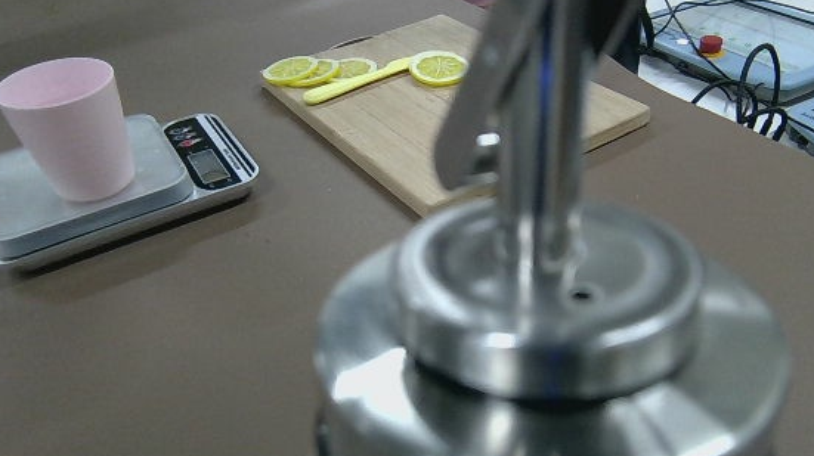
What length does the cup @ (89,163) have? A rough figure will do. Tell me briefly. 10 centimeters, roughly.
